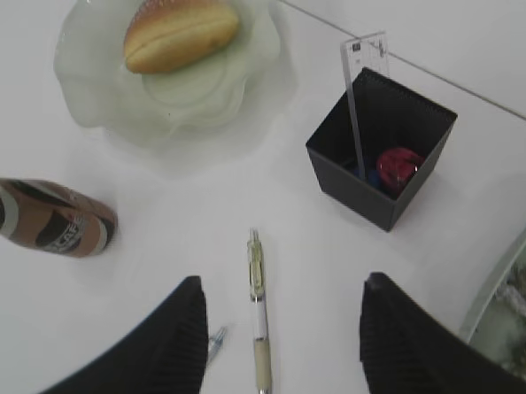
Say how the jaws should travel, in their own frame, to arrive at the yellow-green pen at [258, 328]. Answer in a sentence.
The fingertips will meet the yellow-green pen at [258, 328] after a gripper-frame move of 16 millimeters to the left, 180 millimeters down and 188 millimeters forward.

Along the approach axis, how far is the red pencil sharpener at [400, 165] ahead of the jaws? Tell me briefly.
242 millimeters along the approach axis.

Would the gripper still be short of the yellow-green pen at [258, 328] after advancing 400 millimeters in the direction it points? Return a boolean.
False

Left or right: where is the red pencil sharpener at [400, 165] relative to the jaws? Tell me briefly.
Confirmed: right.

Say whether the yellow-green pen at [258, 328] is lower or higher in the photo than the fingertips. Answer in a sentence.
The yellow-green pen at [258, 328] is lower in the photo.

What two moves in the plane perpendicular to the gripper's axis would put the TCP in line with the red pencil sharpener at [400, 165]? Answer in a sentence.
Move the gripper 105 millimeters to the right and 55 millimeters down.

